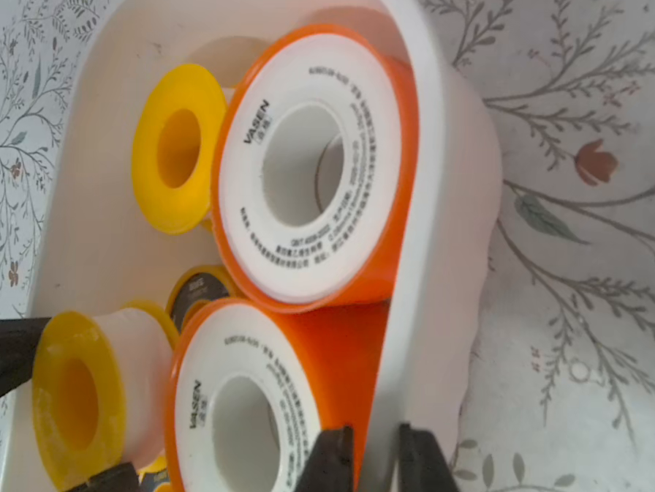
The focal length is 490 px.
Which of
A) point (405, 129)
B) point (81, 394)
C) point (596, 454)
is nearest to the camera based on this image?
point (405, 129)

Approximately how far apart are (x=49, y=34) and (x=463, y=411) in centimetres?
39.6

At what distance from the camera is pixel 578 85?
133 millimetres

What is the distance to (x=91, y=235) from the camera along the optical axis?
0.670ft

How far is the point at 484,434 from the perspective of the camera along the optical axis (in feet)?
0.501

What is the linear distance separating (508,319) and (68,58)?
35.2 centimetres

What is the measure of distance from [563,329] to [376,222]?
0.214 ft

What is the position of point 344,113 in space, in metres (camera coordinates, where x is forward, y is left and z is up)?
(0.124, -0.005, 0.032)

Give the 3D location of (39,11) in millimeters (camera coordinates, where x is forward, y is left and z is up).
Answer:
(399, 230, 178)

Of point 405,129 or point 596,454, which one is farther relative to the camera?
point 596,454

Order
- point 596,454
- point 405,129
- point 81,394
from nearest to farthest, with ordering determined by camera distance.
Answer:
point 405,129, point 596,454, point 81,394

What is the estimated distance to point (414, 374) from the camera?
0.097 metres

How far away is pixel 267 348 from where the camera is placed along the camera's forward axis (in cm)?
13.9

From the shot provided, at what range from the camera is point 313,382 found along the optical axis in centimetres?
12.7

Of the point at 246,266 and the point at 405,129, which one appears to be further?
the point at 246,266

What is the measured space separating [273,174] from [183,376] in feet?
0.220

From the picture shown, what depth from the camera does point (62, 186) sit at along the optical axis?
0.639ft

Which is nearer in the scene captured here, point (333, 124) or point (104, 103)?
point (333, 124)

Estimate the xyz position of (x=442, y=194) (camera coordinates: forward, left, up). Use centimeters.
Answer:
(9.4, -2.3, 1.0)

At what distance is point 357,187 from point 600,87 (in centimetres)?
7.7

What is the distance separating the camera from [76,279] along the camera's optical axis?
0.674 ft

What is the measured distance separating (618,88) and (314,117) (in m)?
0.086

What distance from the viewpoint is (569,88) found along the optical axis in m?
0.135
